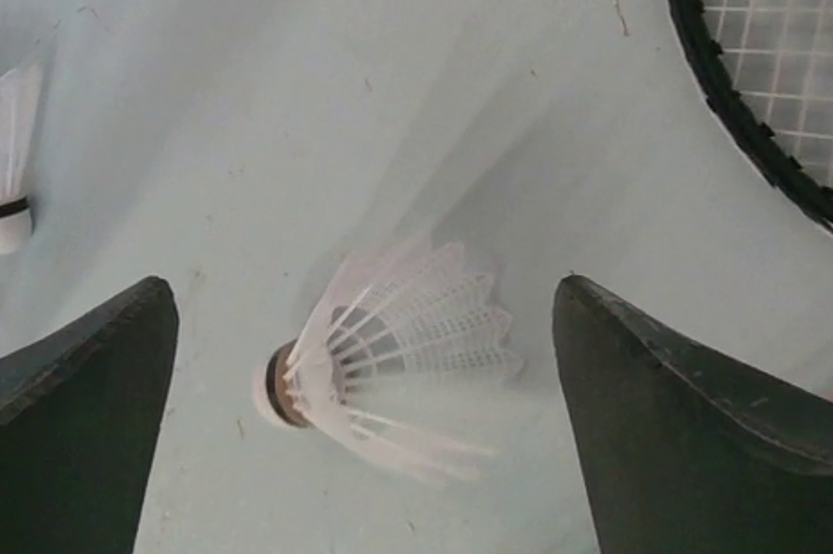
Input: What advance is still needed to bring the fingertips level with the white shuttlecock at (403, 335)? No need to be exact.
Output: I'd say 3 centimeters.
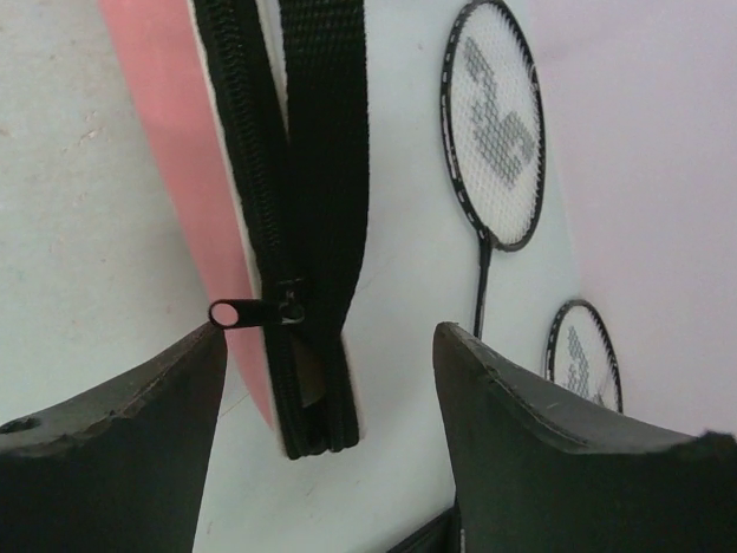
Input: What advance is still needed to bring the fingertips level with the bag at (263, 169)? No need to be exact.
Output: I'd say 2 centimeters.
